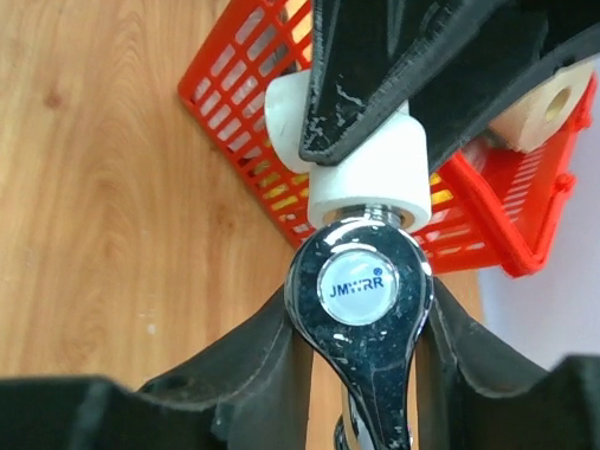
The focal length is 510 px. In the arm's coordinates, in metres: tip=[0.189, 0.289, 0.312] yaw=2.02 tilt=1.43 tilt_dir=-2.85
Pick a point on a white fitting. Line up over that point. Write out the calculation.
White fitting: at (382, 174)
Where the gripper would land: (28, 401)
Error right in the image ≈ -0.008 m (measured in the arm's xy plane; from this camera angle, the point appears right of the landing spot)
Error up in the image ≈ 0.026 m
Image right, in the arm's axes = (cos(yaw), sin(yaw)) = (cos(2.02), sin(2.02)) = (-0.434, 0.901)
Image up, in the arm's axes = (-sin(yaw), cos(yaw)) = (-0.901, -0.434)
Move = error right * image right + error up * image up = -0.008 * (-0.434, 0.901) + 0.026 * (-0.901, -0.434) = (-0.020, -0.018) m
New position = tip + move = (0.189, 0.289) + (-0.020, -0.018) = (0.169, 0.271) m
Distance to move = sqrt((-0.020)^2 + (-0.018)^2) = 0.027 m
Lined up to begin with (within 0.02 m)? 0.027 >= 0.02, so no
